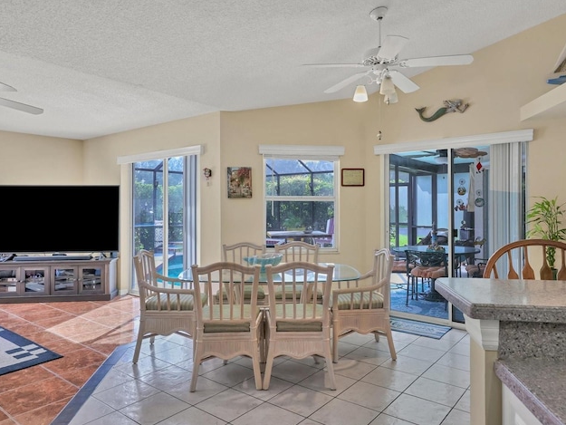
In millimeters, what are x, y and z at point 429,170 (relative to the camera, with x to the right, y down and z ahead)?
(1694, -481, 4420)

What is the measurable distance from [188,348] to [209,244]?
1586 millimetres

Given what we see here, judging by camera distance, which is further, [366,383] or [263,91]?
[263,91]

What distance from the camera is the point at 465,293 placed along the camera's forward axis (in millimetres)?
1163

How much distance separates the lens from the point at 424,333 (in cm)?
400

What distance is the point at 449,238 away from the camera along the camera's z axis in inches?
167

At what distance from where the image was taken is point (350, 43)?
3.19 m

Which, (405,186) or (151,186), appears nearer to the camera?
(405,186)

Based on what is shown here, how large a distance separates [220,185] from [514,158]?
10.7ft

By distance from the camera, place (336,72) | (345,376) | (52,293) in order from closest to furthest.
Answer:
(345,376) → (336,72) → (52,293)

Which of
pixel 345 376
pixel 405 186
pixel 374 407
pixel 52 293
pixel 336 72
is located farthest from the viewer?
pixel 52 293

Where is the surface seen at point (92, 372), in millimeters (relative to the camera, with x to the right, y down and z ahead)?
(-1549, 1306, 3135)

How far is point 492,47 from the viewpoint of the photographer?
3.80 metres

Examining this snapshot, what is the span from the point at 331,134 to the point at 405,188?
3.73 feet

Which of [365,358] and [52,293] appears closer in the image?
[365,358]

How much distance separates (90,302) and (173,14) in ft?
14.6

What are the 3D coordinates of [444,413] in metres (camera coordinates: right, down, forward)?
(1.03, 1.28, 2.44)

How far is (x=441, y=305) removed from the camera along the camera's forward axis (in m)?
4.42

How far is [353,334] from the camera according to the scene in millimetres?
3949

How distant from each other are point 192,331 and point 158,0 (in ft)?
7.96

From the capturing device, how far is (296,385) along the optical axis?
9.38 ft

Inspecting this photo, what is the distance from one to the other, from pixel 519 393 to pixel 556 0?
3.33 meters

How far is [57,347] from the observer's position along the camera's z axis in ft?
12.2
